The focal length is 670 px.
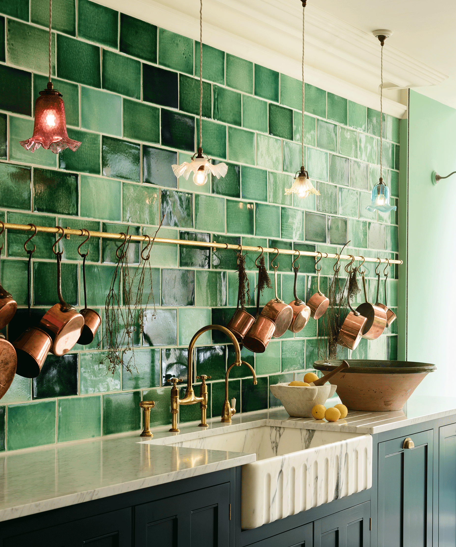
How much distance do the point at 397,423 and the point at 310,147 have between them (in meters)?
1.43

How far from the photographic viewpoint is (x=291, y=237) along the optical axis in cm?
324

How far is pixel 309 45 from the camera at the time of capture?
3307 millimetres

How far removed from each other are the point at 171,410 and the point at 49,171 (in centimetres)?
96

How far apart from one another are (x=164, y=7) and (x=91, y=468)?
1727 millimetres

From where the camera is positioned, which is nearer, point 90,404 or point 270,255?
point 90,404

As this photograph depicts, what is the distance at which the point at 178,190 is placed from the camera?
2660mm

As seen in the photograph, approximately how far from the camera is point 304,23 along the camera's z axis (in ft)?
9.96

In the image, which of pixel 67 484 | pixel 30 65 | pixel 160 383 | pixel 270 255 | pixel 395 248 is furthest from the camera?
pixel 395 248

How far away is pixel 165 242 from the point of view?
98.0 inches

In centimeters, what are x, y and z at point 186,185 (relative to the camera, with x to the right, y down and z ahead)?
(-17, -35, 269)

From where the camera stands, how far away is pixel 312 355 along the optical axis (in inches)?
132

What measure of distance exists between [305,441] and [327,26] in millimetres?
1894

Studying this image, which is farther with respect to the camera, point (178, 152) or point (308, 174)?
point (308, 174)

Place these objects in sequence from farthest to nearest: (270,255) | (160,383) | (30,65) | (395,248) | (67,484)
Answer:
(395,248) > (270,255) > (160,383) > (30,65) > (67,484)

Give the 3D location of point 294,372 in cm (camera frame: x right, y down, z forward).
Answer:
(32, 48, 323)

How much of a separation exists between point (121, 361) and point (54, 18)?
1185 mm

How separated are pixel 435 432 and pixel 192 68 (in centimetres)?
191

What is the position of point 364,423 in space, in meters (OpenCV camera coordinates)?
(0.55, 0.60, 2.67)

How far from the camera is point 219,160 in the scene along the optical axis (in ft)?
9.37

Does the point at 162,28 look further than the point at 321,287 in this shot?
No

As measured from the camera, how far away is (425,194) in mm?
4272

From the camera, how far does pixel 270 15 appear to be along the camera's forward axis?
2.99 metres
